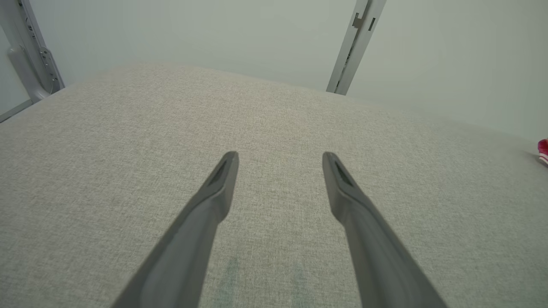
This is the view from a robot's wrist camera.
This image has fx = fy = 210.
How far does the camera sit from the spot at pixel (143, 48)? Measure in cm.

The camera is 65.5 centimetres from the spot at pixel (143, 48).

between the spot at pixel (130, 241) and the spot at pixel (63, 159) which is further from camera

I'd go with the spot at pixel (63, 159).

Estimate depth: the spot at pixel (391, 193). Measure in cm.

Approximately 22.7 centimetres.

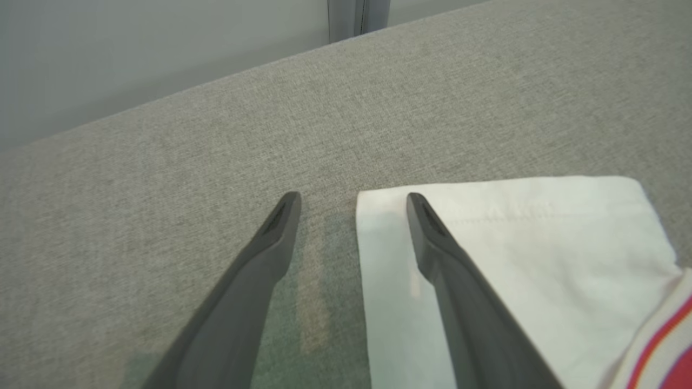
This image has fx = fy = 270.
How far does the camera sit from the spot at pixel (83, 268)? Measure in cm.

The camera is 10.7 centimetres from the spot at pixel (83, 268).

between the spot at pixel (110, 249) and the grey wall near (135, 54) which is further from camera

I'd go with the grey wall near (135, 54).

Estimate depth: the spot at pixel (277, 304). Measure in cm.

Approximately 10.1 centimetres.

